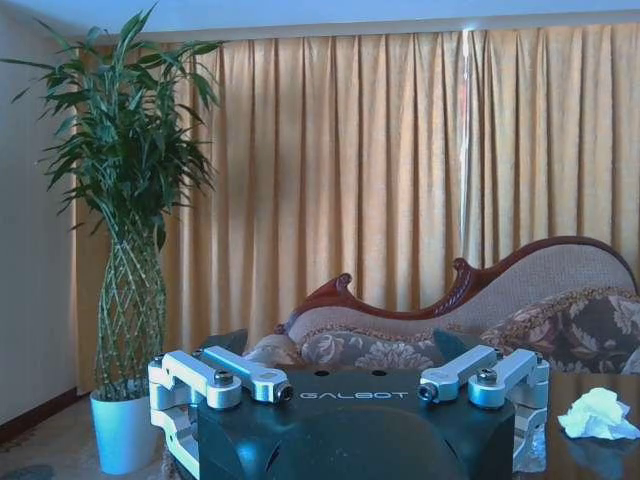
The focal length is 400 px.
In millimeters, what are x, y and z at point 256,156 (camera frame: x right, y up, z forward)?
(-415, 569, 2524)

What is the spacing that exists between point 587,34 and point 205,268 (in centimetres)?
277.4

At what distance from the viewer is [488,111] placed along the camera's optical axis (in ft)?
7.92

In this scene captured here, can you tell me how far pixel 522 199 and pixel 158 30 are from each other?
2.40 metres

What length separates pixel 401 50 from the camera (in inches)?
96.34

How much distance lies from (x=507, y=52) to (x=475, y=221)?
3.504 feet

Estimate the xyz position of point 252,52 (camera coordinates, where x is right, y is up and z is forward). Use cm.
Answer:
(-44.2, 124.0, 252.1)

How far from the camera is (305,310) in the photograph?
6.358 feet

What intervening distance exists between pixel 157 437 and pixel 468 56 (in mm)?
2725

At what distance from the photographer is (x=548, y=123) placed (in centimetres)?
240.1

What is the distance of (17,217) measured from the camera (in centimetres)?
216.1

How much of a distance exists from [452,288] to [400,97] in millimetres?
1262

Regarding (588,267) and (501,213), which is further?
(501,213)

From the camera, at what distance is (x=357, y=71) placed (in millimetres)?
2465

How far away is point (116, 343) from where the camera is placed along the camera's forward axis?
1.87 meters

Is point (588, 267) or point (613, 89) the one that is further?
point (613, 89)

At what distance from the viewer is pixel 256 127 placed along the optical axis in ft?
8.27

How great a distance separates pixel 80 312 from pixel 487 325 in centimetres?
248.8

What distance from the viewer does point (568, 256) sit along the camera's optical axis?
71.67 inches

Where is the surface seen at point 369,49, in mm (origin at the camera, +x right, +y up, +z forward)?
(303, 1230, 2462)

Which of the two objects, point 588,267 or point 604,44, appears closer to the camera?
point 588,267
